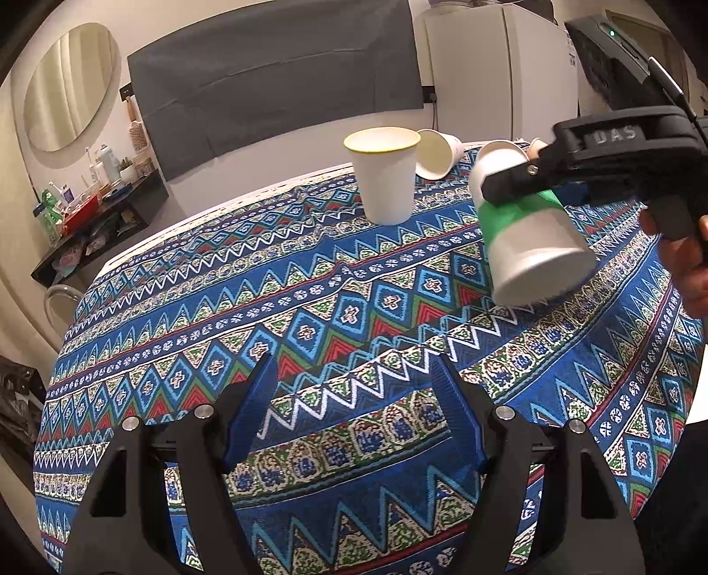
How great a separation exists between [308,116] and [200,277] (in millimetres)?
914

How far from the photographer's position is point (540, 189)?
4.42 inches

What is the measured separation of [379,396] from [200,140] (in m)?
1.083

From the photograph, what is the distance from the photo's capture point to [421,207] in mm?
301

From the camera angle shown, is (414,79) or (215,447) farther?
(414,79)

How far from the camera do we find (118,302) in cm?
25.8

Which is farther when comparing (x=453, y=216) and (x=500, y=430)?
(x=453, y=216)

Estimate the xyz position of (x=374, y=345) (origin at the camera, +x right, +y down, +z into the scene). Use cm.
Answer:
(1.3, 3.6, 17.1)

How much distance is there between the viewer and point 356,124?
3.238ft

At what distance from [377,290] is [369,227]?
0.320 feet

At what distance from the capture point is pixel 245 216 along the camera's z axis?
1.188ft

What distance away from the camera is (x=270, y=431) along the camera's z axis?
13.7 cm

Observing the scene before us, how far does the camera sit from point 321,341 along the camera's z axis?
0.183 meters

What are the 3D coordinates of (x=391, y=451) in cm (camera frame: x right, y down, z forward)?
(2.0, 8.4, 12.1)

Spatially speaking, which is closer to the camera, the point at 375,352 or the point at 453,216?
the point at 375,352

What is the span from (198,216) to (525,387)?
0.511 meters

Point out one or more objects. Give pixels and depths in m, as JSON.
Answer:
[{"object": "tablecloth", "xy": [309, 309], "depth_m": 0.205}]

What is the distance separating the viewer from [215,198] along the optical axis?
3.204ft
